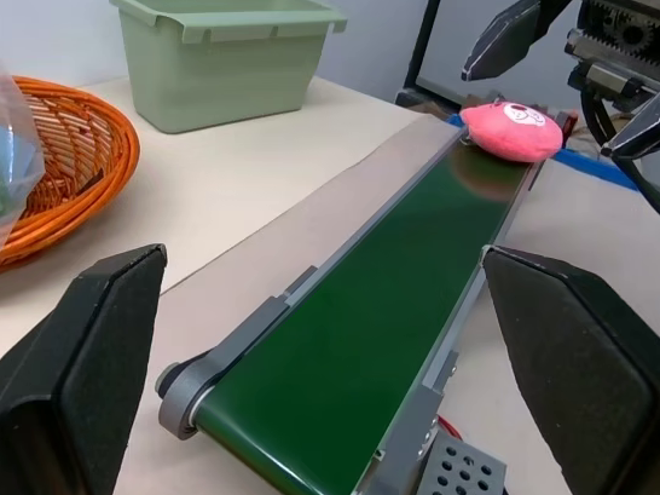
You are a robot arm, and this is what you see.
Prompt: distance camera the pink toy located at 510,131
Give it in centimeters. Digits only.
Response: 47.5

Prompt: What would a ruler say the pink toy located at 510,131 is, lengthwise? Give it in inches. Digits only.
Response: 4.1

